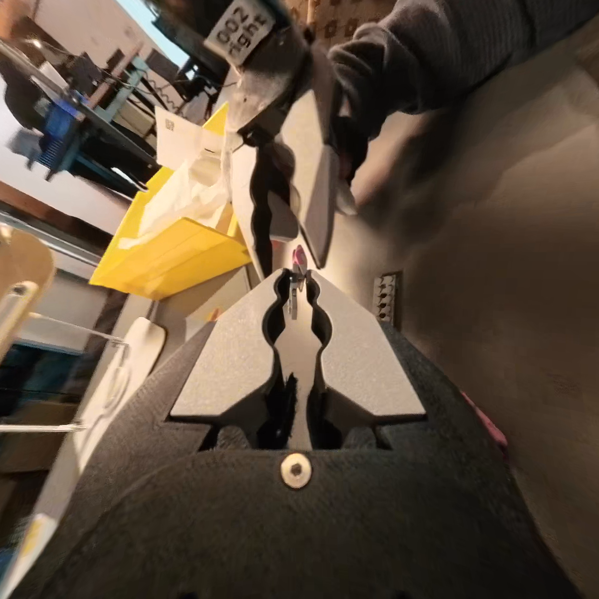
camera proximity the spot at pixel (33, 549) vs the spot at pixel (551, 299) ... the spot at pixel (551, 299)
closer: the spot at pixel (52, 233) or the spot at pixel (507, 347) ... the spot at pixel (507, 347)
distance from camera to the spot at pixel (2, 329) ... 30 centimeters
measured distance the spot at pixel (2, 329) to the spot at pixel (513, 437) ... 49 centimeters
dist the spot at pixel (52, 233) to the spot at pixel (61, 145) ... 100 centimeters
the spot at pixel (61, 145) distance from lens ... 166 centimeters
